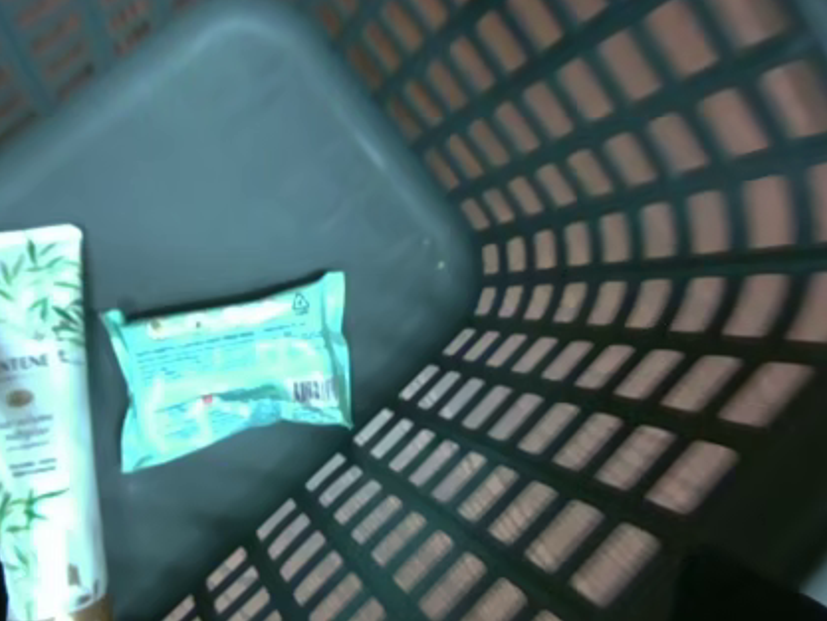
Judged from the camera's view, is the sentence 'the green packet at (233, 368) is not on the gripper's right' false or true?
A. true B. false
A
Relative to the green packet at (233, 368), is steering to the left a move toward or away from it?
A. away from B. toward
B
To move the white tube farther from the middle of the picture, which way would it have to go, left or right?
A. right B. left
B
